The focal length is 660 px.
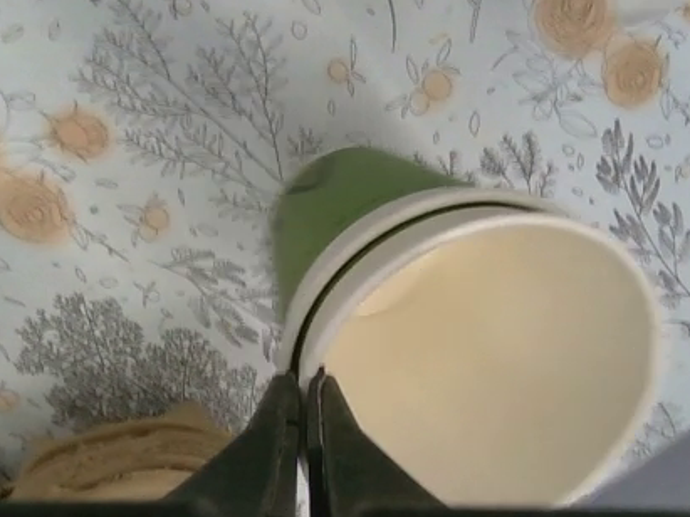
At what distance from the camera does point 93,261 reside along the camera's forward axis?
28.3 cm

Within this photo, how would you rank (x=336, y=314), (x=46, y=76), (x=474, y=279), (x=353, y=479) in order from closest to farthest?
(x=353, y=479), (x=336, y=314), (x=474, y=279), (x=46, y=76)

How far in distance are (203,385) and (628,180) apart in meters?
0.223

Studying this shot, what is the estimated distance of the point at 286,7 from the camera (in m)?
0.260

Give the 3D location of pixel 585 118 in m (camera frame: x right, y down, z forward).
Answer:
(0.106, -0.061, 0.300)

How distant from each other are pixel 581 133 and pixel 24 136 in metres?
0.237

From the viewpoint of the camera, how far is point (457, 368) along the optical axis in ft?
0.654

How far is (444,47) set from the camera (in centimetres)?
27.7

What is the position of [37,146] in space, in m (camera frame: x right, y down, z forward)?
(-0.123, -0.045, 0.261)

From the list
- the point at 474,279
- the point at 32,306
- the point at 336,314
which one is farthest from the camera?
the point at 32,306

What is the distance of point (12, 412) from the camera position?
303 millimetres

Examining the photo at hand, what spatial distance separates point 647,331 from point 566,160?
163mm

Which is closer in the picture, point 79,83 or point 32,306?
point 79,83

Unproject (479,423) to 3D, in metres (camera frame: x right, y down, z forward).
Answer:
(0.038, 0.047, 0.188)

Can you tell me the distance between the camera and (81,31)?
249 mm

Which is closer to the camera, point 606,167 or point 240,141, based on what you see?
point 240,141

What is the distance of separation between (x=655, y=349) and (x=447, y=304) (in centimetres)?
6.4

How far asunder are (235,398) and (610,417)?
0.649 ft

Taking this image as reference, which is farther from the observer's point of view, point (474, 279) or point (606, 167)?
point (606, 167)

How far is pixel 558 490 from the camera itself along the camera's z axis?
0.169m

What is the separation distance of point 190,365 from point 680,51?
10.26 inches

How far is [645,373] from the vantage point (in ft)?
0.534

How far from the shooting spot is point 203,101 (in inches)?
10.52
